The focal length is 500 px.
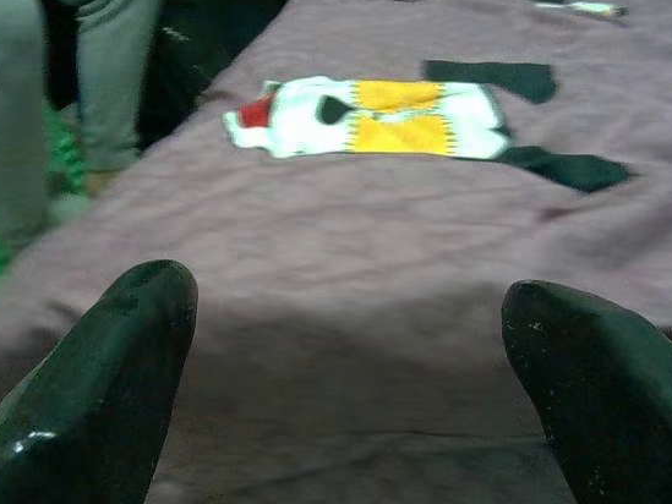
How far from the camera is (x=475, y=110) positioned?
34.1 cm

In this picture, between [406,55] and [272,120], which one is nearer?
[272,120]

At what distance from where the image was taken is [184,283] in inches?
3.76

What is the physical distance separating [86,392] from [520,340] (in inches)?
2.98

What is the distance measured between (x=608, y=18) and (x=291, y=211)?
49.4 centimetres

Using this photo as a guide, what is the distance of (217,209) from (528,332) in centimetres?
15.9

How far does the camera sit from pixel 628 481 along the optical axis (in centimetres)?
6.5

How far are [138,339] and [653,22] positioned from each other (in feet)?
2.059

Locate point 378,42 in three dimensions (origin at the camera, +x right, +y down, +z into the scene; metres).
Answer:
(0.040, -0.202, 0.485)

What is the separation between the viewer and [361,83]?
1.273 ft

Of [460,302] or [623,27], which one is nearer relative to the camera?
[460,302]

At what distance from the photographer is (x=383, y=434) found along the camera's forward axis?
0.185m

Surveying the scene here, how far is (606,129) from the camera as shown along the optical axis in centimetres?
31.1

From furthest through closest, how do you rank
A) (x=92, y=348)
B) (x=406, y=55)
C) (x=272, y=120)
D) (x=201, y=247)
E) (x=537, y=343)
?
(x=406, y=55)
(x=272, y=120)
(x=201, y=247)
(x=537, y=343)
(x=92, y=348)

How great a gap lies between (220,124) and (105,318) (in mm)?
293

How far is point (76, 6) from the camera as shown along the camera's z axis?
867 millimetres

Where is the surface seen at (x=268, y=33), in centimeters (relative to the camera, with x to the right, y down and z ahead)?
(-7.5, -23.9, 54.7)

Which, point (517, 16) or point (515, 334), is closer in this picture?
point (515, 334)

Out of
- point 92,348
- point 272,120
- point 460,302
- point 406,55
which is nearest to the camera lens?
point 92,348

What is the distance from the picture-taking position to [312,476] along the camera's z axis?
22.4cm

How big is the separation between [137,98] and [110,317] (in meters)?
1.003

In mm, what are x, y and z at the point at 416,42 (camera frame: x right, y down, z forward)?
(76, -200, 482)

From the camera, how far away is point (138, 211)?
9.46 inches
